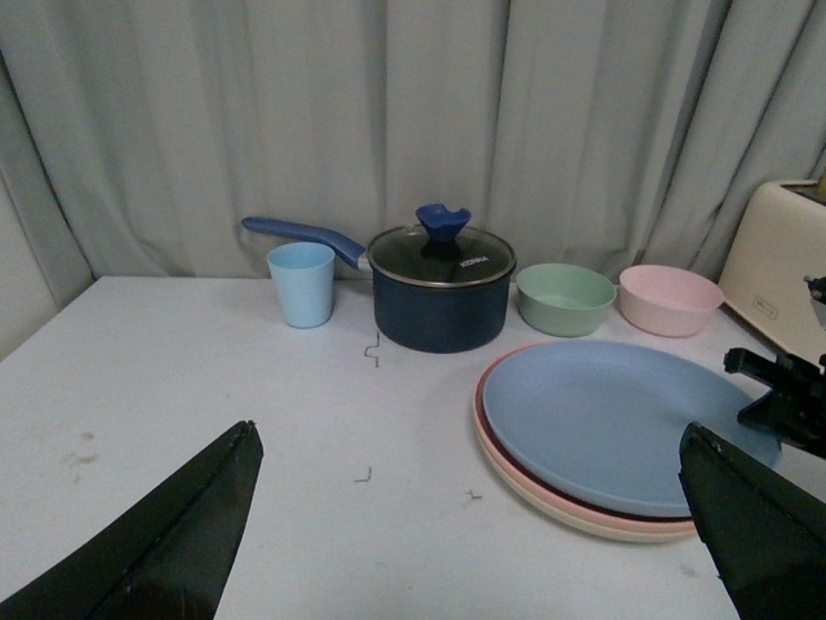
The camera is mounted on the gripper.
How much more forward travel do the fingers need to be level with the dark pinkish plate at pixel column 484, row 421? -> 25.8 centimeters ahead.
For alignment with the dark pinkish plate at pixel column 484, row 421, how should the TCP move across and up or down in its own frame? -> You'd move 5.3 centimeters to the right and 22.6 centimeters down.
